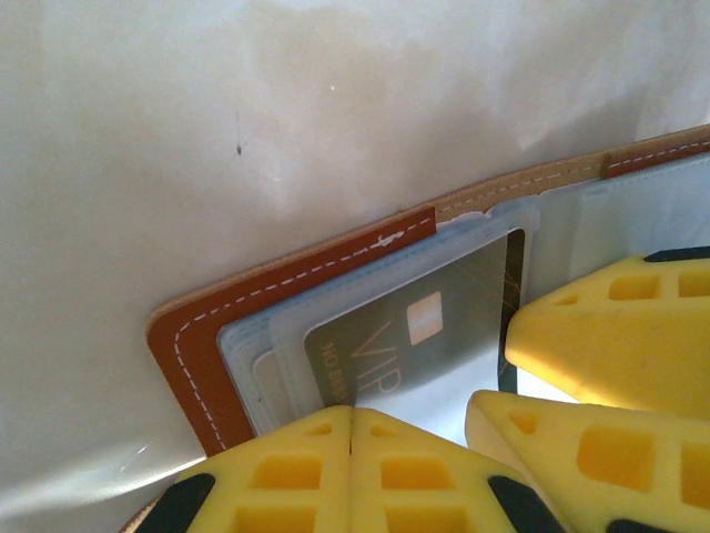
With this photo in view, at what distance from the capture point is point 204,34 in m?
0.057

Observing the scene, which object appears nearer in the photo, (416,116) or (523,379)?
(416,116)

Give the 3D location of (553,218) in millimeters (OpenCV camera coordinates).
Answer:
(46, -12, 98)

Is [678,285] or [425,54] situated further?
[678,285]

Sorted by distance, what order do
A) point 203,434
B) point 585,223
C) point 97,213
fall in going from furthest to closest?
point 585,223, point 203,434, point 97,213

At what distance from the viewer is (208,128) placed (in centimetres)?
6.3

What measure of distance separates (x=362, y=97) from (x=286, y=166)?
0.055ft

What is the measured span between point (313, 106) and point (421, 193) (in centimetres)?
2.9

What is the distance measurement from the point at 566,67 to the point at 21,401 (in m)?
0.117

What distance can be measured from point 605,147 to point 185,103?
98 mm

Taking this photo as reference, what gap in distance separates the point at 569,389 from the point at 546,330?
0.016 m

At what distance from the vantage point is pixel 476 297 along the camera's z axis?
3.80 inches

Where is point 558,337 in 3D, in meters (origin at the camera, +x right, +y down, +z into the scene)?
(0.049, 0.016, 0.101)

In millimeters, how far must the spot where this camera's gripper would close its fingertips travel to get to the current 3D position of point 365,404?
6

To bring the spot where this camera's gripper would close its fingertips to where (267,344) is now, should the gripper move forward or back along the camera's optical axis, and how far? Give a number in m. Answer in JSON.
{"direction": "back", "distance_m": 0.017}

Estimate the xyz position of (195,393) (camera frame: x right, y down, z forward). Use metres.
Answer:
(-0.027, 0.022, 0.078)

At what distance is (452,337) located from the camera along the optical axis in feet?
0.323

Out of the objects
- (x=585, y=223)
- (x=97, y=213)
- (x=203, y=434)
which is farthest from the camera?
(x=585, y=223)

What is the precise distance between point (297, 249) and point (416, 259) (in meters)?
0.023

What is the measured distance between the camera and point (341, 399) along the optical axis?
0.091 meters

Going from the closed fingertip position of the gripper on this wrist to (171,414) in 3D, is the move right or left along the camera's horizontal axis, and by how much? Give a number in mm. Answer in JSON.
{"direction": "left", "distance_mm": 34}

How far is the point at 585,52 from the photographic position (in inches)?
3.54

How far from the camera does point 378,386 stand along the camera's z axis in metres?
0.095

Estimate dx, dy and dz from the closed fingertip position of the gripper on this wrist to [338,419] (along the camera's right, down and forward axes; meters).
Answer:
(-0.002, -0.006, -0.011)

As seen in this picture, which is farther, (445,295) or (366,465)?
(445,295)

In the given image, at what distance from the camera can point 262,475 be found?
0.229 feet

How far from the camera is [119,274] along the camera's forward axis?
6.6cm
